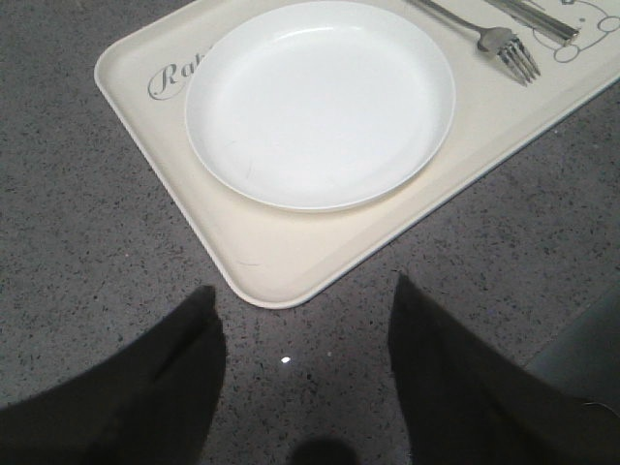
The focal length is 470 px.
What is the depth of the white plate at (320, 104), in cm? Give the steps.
Real span: about 18.1 cm
Edge pixels: (186, 106), (453, 106)
Span in pixels = 453 - 186 = 267 px
Distance from the camera = focal length * real span / span in pixels = 470 * 18.1 / 267 = 31.9 cm
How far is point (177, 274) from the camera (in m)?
0.291
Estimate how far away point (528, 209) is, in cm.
28.8
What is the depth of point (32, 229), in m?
0.317
